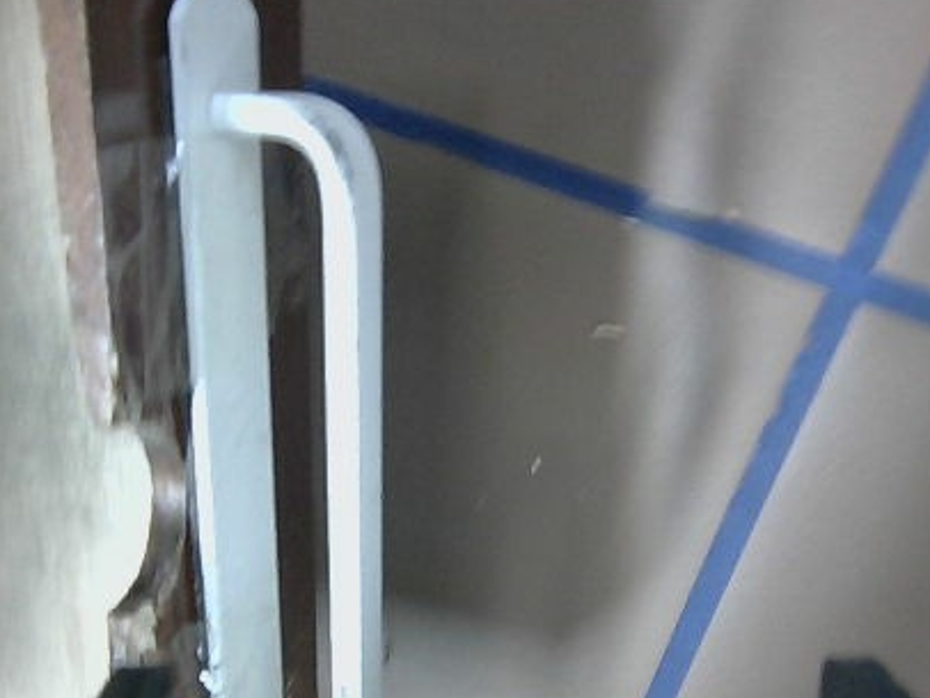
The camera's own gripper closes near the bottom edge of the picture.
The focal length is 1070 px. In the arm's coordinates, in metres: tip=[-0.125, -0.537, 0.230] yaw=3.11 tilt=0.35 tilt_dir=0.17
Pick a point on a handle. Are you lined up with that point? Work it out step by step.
Handle: pixel (330, 449)
Where the gripper would land: (678, 380)
Offset right in the picture: about -0.051 m
Offset up in the picture: about 0.016 m, after correcting for the viewing angle (in raw pixels, the point is below the landing spot)
Picture right, in the arm's axes = (cos(yaw), sin(yaw)) = (cos(3.11), sin(3.11)) = (-1.000, 0.032)
Picture up, in the arm's axes = (-sin(yaw), cos(yaw)) = (-0.032, -1.000)
Move = offset right * picture right + offset up * picture up = -0.051 * (-1.000, 0.032) + 0.016 * (-0.032, -1.000) = (0.050, -0.018) m
Target = tip + move = (-0.125, -0.537) + (0.050, -0.018) = (-0.075, -0.555) m
Length of the move = sqrt(0.050^2 + (-0.018)^2) = 0.053 m
Lined up (within 0.02 m)? 0.053 >= 0.02, so no
